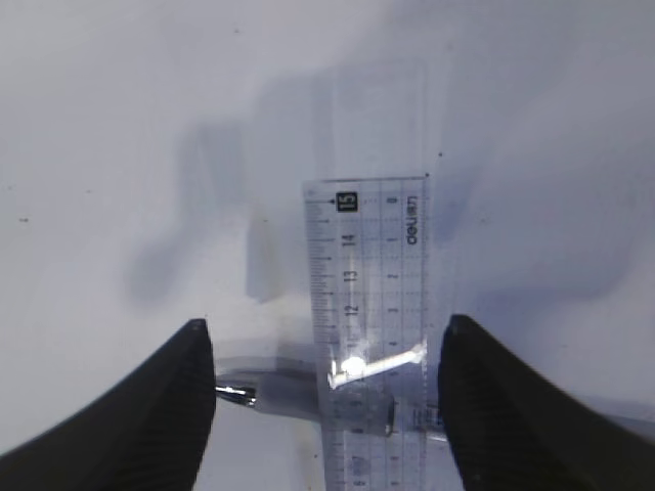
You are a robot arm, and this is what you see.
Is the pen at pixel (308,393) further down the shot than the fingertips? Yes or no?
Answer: yes
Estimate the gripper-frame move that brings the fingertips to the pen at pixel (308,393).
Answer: 0.004 metres to the left, 0.033 metres down, 0.015 metres forward
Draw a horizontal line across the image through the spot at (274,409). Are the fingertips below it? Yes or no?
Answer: no
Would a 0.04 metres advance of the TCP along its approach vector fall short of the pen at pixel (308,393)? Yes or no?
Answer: no
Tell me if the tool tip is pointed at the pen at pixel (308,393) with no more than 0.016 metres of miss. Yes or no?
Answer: no
